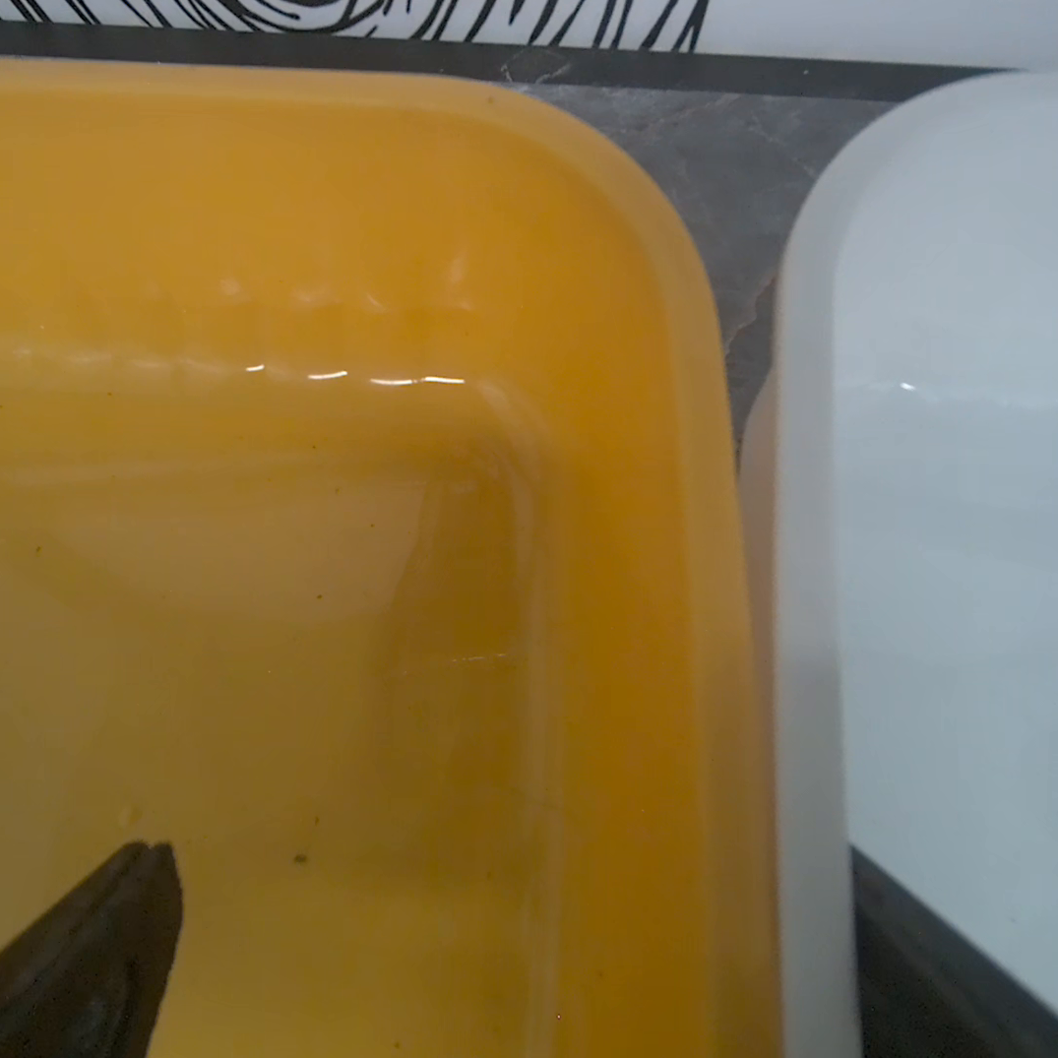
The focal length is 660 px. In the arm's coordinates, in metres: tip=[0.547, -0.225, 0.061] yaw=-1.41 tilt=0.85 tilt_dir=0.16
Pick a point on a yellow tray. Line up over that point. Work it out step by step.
Yellow tray: at (666, 308)
Spot straight below the gripper: (476, 838)
Offset right in the image ≈ 0.028 m
Offset up in the image ≈ 0.073 m
Image right, in the arm's axes = (cos(yaw), sin(yaw)) = (cos(-1.41), sin(-1.41)) = (0.160, -0.987)
Image up, in the arm's axes = (-sin(yaw), cos(yaw)) = (0.987, 0.160)
Move = offset right × image right + offset up × image up = 0.028 × (0.160, -0.987) + 0.073 × (0.987, 0.160) = (0.077, -0.016) m
Target = tip + move = (0.547, -0.225) + (0.077, -0.016) = (0.624, -0.241) m
Distance to move = √(0.077² + (-0.016)²) = 0.079 m
Lined up to begin with (within 0.02 m)? 0.079 ≥ 0.02, so no
